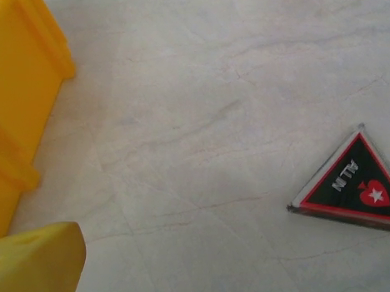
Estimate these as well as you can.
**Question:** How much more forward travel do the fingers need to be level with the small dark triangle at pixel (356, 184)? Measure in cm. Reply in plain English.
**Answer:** Approximately 7.0 centimetres.

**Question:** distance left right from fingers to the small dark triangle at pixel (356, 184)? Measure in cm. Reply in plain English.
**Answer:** 5.9 centimetres to the right, more or less.

